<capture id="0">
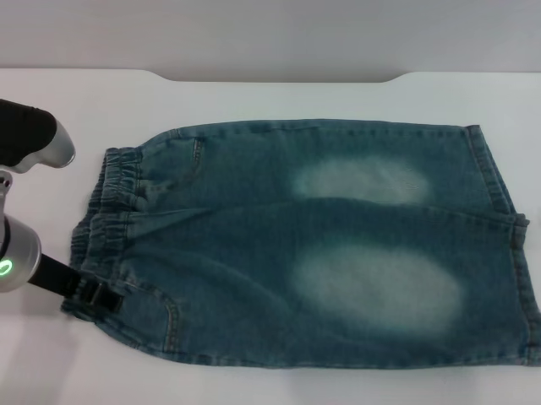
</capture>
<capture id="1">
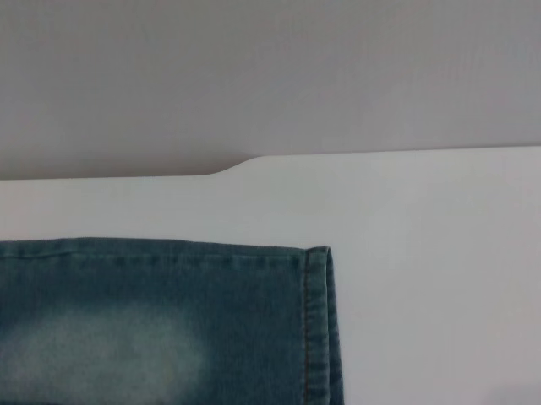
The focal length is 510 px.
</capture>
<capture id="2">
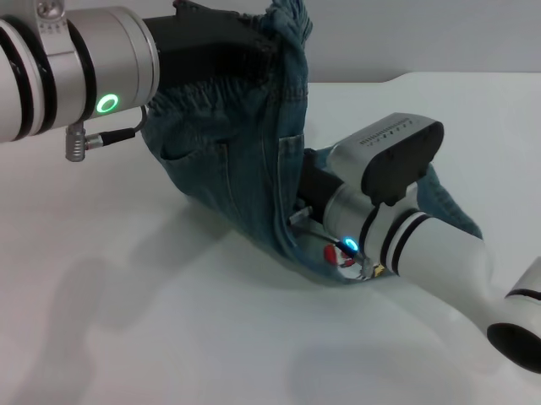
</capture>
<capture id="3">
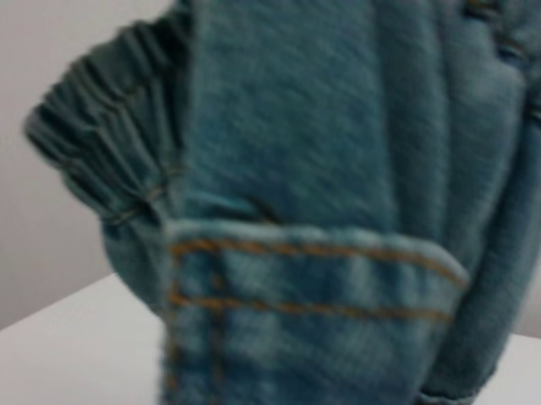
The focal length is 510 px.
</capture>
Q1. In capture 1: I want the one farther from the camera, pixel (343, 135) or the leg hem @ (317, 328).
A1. pixel (343, 135)

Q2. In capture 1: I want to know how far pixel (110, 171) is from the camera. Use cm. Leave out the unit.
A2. 54

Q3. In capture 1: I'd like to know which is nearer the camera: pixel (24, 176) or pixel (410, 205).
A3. pixel (410, 205)

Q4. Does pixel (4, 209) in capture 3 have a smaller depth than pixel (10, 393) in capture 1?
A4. no

